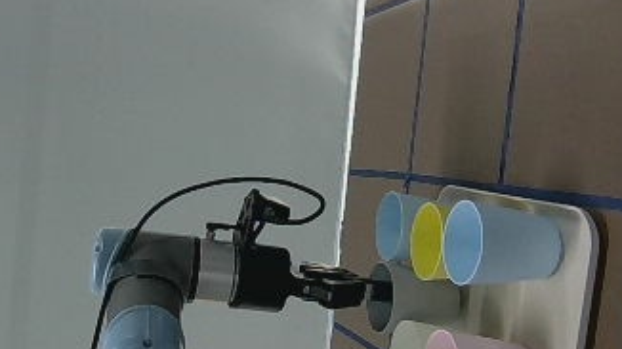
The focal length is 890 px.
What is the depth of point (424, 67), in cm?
111.8
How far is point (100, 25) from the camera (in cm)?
244.8
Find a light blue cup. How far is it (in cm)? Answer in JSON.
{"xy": [491, 243], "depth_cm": 76.7}
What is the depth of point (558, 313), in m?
0.79
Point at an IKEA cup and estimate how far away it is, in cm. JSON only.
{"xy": [411, 334], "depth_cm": 90.7}
